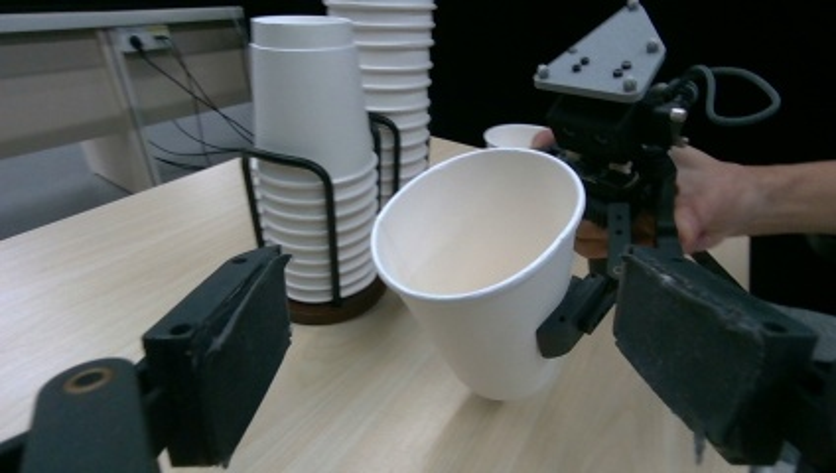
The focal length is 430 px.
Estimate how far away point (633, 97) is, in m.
0.182
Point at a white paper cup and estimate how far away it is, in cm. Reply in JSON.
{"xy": [478, 223], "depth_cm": 22.1}
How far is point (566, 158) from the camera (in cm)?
24.2
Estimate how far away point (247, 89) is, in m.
1.392
